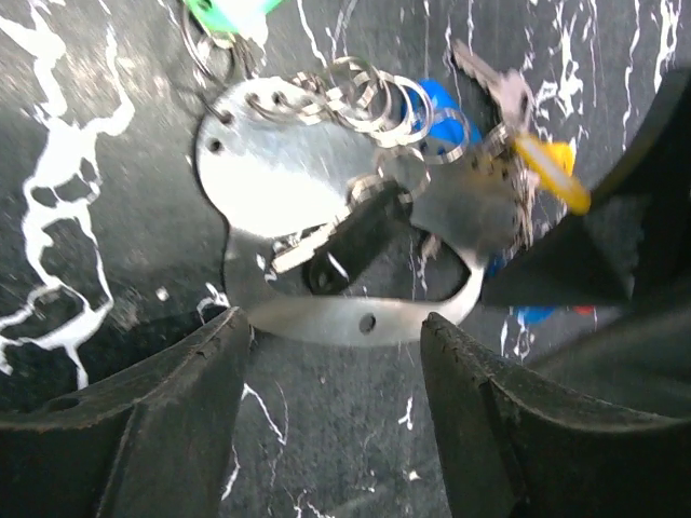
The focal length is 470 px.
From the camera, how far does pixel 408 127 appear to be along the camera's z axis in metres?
0.17

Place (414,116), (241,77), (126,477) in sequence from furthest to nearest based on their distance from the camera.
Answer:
(414,116), (241,77), (126,477)

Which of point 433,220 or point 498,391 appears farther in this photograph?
point 433,220

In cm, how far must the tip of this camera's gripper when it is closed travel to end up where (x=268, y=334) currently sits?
2.4

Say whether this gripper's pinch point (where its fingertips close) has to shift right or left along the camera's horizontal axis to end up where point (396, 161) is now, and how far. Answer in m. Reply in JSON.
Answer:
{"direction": "right", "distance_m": 0.023}

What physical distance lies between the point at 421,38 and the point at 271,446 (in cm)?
15.8

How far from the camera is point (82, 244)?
0.12 meters

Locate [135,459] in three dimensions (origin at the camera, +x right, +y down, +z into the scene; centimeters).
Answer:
(-3.1, 2.9, 6.7)

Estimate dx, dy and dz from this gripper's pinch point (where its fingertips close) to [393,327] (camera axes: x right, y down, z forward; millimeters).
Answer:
(24, 9, 41)

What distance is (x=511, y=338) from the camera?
0.796ft

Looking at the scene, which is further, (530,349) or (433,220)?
(530,349)

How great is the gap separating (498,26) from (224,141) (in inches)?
5.07

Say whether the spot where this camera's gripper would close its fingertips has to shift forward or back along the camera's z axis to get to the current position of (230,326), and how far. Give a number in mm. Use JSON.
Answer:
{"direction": "back", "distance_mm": 24}

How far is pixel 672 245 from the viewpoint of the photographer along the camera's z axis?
0.628ft

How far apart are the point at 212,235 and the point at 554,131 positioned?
0.18m

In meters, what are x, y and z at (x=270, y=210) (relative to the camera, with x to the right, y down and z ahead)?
(-0.024, -0.015, 0.149)

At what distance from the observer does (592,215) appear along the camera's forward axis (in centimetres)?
19.1

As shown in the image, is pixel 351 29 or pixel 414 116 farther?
pixel 414 116

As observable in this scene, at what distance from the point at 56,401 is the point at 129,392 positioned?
11mm

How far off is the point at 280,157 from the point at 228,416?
0.257 feet

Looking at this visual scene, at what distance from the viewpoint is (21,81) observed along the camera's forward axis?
0.347 ft

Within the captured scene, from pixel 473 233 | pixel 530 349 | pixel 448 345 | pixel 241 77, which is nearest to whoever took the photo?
pixel 448 345

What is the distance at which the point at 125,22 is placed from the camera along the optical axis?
0.379ft

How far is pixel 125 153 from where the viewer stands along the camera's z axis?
121 millimetres

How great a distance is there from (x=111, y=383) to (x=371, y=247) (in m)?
0.11

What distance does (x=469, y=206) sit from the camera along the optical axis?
20.0 cm

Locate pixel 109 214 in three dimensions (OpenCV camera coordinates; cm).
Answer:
(-6.2, -1.2, 12.2)
